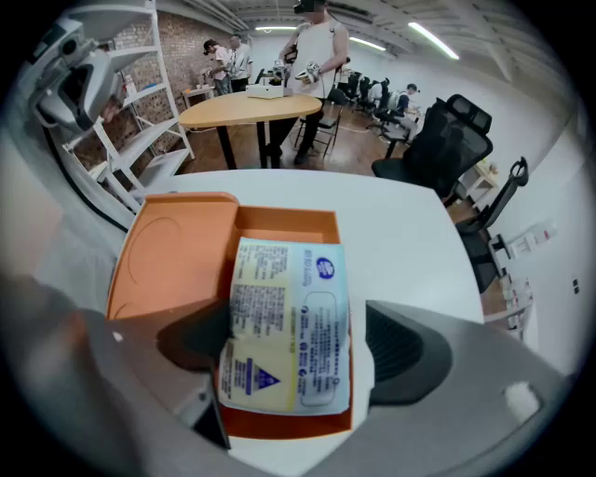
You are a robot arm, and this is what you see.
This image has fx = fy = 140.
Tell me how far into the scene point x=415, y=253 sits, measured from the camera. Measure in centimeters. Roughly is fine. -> approximately 22 centimeters
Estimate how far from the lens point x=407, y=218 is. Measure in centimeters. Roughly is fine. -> approximately 26 centimeters
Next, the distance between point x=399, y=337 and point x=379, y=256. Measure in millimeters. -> approximately 198 millimeters
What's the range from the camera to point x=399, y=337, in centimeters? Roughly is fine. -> approximately 4 centimeters
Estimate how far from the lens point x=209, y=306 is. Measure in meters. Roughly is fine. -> approximately 0.06 meters
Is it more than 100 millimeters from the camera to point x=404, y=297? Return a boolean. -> true
